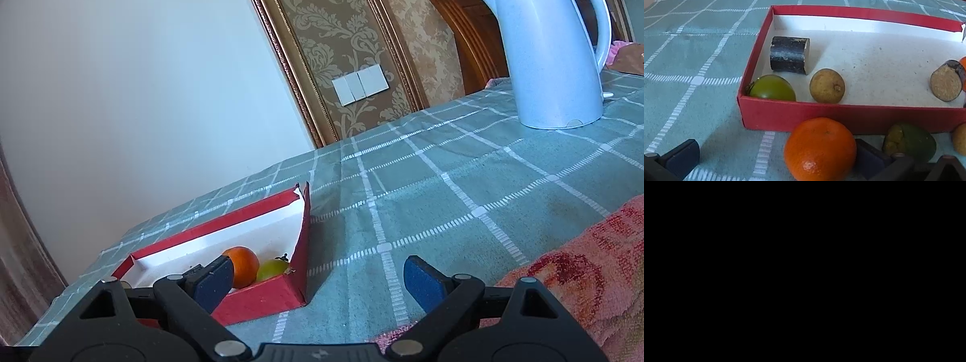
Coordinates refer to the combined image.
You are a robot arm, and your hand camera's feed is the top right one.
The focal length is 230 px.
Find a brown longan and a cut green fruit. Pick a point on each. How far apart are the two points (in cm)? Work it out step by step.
Brown longan: pixel (827, 85), depth ≈ 17.0 cm
Cut green fruit: pixel (910, 141), depth ≈ 12.1 cm
Offset across the image ≈ 5.6 cm
Depth offset = 17.0 - 12.1 = 4.9 cm
Total distance = √(offset across the image² + depth offset²) = √(5.6² + 4.9²) = 7.4 cm
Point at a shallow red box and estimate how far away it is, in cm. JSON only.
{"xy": [873, 114], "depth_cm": 13.8}
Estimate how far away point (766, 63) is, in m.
0.23
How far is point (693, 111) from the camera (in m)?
0.19
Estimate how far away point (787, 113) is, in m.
0.15
